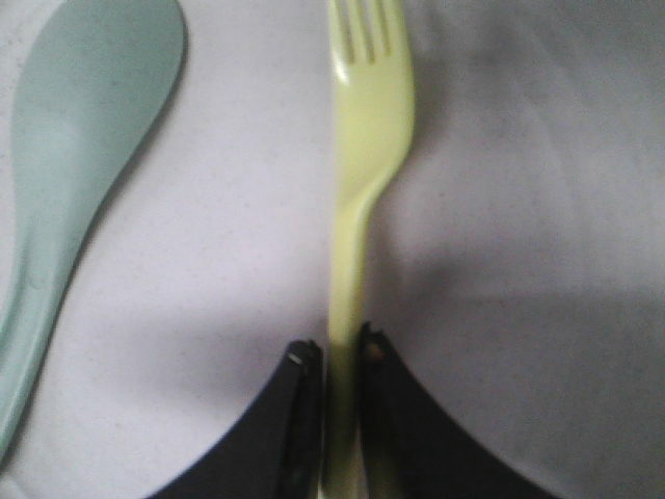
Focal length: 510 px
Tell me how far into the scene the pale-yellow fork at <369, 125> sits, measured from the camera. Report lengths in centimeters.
Depth: 12cm.
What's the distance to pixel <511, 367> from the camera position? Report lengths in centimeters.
Looks like 13cm.
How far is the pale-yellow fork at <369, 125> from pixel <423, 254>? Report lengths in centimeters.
Somewhere around 3cm.
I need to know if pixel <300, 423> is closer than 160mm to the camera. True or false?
True
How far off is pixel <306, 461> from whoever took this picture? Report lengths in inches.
Close to 3in.
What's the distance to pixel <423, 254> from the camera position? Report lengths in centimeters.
It's roughly 13cm from the lens.
